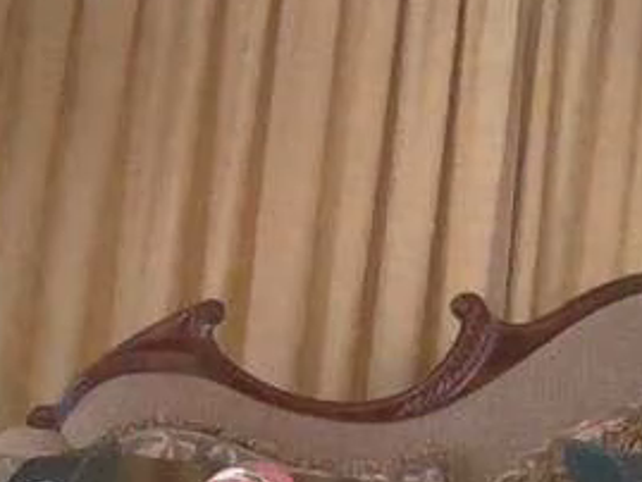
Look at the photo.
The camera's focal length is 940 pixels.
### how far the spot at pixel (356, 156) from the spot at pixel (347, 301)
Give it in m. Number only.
0.39

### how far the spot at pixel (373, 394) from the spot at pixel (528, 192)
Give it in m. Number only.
0.70

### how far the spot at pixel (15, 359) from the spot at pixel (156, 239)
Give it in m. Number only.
0.48

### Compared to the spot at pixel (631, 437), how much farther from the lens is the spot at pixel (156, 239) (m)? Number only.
0.69

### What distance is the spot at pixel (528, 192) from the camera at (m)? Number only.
2.61

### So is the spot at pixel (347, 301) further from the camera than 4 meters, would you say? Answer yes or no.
No

